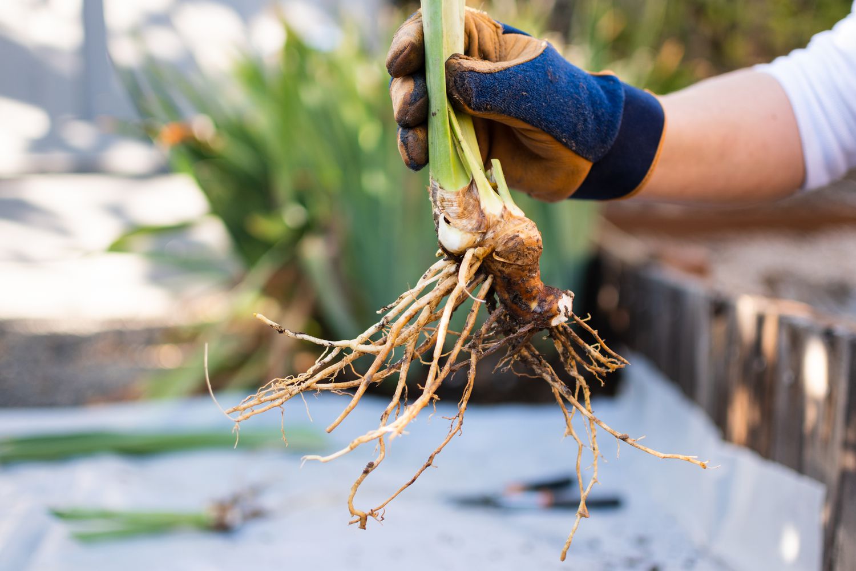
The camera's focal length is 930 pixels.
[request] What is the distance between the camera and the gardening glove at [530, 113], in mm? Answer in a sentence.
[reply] From the viewpoint of this photo, the gardening glove at [530, 113] is 462 millimeters away.
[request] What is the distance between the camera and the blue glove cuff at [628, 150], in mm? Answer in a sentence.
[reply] From the viewpoint of this photo, the blue glove cuff at [628, 150] is 499 millimeters away.
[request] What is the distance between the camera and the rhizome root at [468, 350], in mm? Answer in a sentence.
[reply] From the viewpoint of this photo, the rhizome root at [468, 350] is 483 millimeters away.
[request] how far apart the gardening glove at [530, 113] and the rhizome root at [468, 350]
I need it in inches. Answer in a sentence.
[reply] distance from the gardening glove at [530, 113] to the rhizome root at [468, 350] is roughly 4.9 inches
